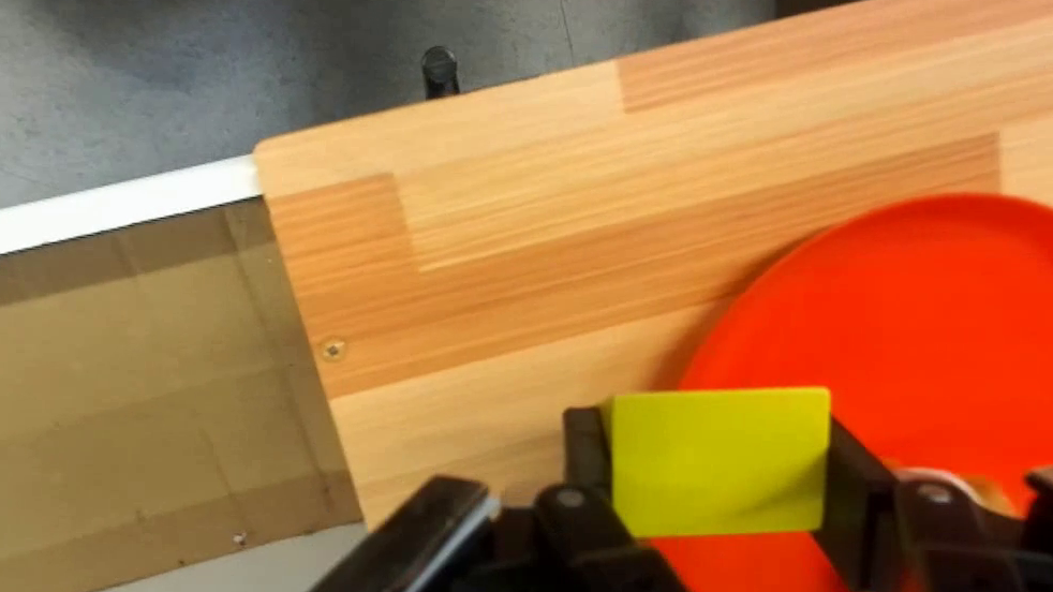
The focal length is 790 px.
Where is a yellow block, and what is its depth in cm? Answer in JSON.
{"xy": [718, 456], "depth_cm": 15.0}
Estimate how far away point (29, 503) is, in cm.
32.1
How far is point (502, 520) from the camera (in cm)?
12.6
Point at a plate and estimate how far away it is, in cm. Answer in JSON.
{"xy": [960, 315], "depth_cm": 26.2}
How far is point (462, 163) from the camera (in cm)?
23.2
